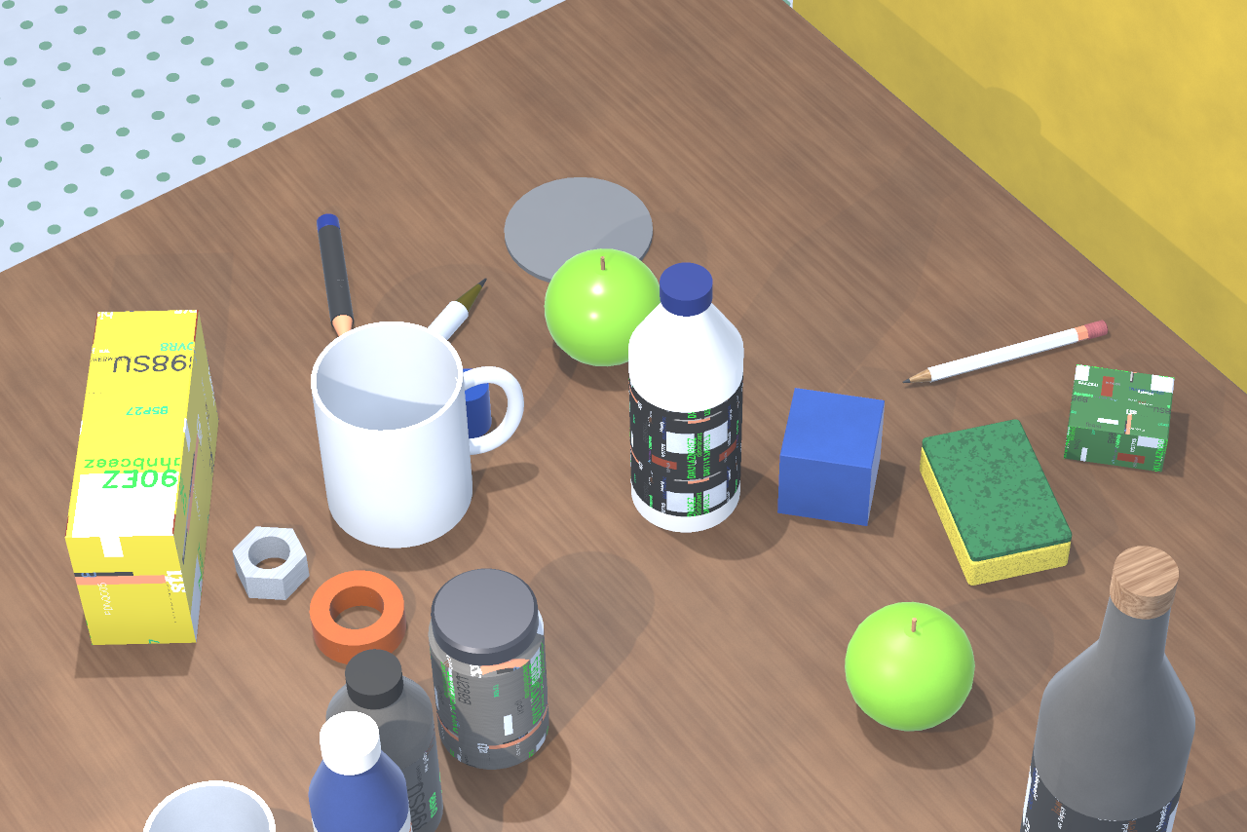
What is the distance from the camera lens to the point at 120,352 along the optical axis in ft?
5.577

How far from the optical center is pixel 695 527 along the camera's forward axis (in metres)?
1.731

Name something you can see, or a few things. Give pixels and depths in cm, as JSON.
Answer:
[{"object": "cube", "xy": [830, 456], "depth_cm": 170.0}]

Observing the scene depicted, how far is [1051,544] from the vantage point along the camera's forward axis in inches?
66.55

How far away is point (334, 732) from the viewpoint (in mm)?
1442

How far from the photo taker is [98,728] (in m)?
1.645

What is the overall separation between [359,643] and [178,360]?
0.660ft

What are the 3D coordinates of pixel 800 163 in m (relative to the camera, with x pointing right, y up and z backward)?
(0.120, 0.172, -1.945)

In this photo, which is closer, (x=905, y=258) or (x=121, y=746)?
(x=121, y=746)

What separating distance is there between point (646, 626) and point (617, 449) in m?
0.139

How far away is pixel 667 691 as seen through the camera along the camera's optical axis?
1656 millimetres

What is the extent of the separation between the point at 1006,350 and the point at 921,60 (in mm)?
382

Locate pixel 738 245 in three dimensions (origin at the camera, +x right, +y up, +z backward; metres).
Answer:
(0.076, 0.112, -1.894)

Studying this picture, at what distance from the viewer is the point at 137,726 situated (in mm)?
1645

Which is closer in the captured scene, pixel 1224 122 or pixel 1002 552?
pixel 1002 552

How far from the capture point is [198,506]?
5.590ft

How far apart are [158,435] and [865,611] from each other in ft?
1.399
